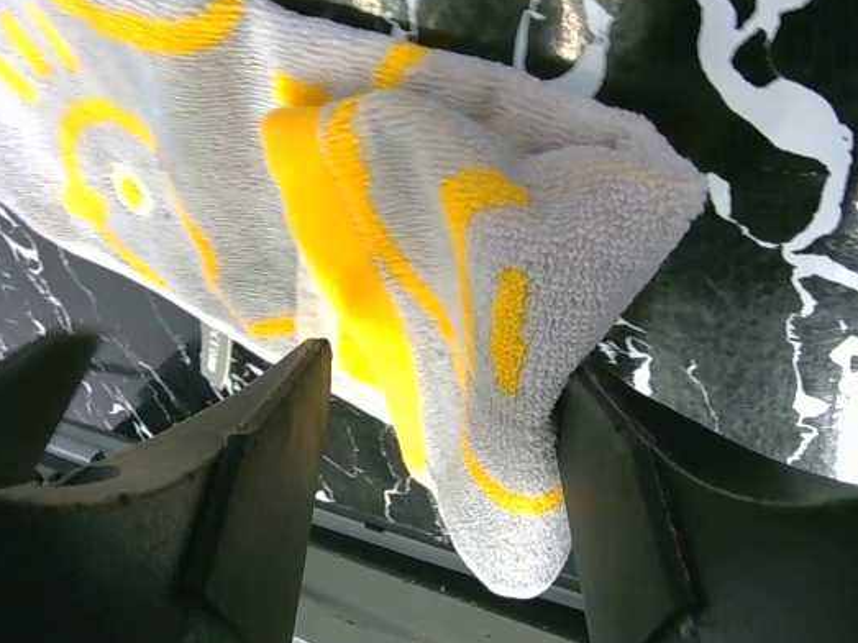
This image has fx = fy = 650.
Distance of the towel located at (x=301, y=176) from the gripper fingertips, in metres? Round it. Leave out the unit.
0.05

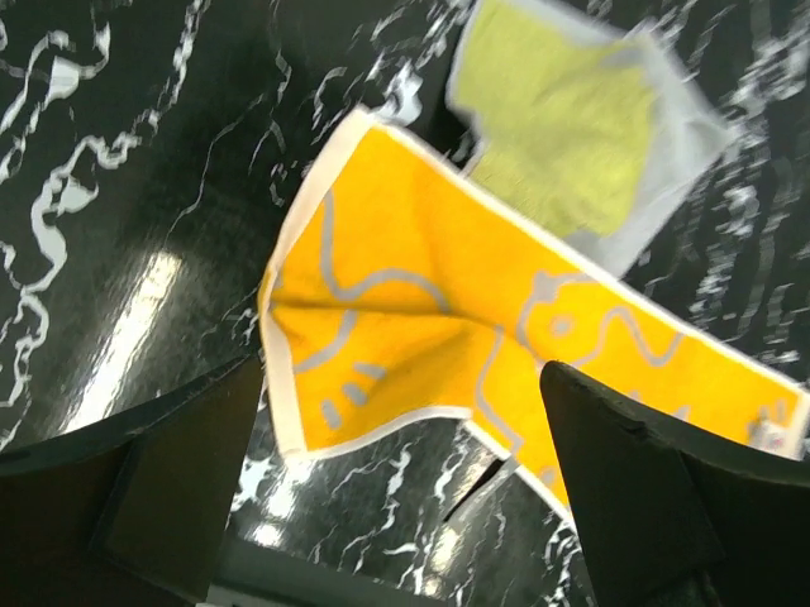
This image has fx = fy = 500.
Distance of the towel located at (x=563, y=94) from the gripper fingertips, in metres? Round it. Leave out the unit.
0.27

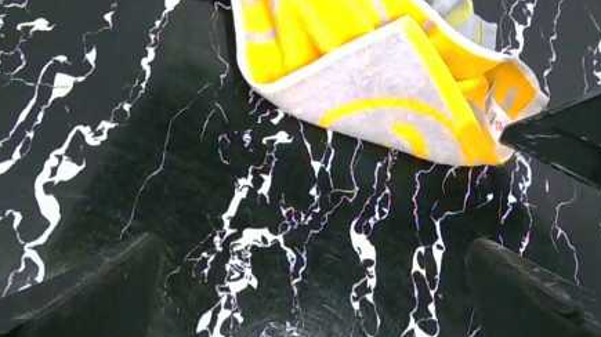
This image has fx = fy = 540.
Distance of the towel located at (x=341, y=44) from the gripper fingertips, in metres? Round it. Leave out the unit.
0.28

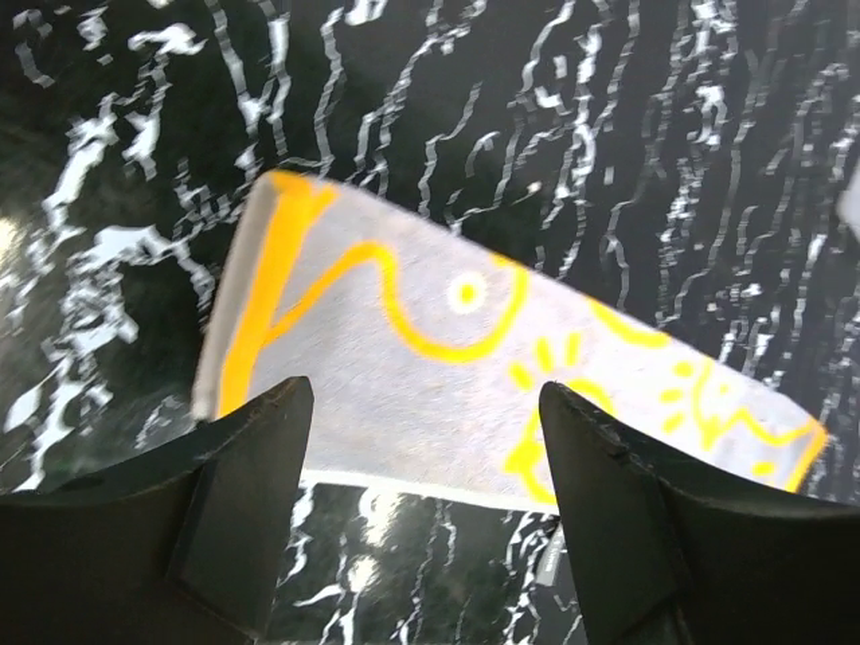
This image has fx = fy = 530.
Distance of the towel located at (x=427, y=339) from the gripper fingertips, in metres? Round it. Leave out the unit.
0.11

